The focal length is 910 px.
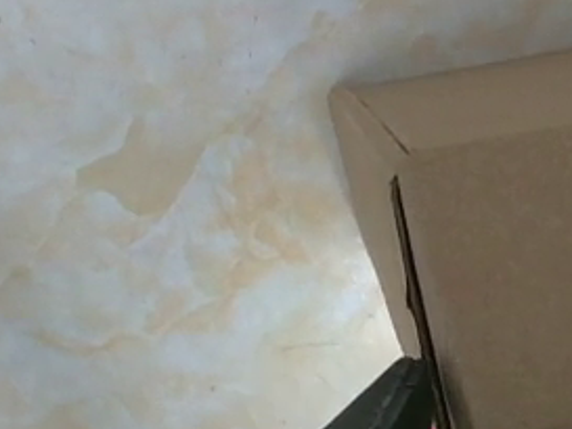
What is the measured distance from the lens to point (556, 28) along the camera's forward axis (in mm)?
320

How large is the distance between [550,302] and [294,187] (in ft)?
0.69

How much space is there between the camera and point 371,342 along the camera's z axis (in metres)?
0.34

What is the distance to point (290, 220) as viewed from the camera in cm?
33.5

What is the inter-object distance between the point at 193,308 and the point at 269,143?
0.07 m

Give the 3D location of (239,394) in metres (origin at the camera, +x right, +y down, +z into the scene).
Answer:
(-0.015, 0.067, 0.348)

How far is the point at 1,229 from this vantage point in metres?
0.34

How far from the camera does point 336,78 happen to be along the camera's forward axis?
1.069ft

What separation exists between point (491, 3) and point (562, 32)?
2.8 cm

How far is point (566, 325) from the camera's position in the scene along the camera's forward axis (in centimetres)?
12.5

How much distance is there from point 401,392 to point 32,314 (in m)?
0.24

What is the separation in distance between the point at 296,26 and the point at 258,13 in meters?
0.01

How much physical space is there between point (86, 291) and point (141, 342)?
25 mm

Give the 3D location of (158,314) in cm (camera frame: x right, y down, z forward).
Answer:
(-4.2, 3.6, 34.3)

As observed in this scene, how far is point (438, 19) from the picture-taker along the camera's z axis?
0.32m

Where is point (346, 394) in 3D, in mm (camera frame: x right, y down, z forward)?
(23, 68, 348)

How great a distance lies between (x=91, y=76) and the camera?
328mm

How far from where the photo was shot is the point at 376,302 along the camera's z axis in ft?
1.12
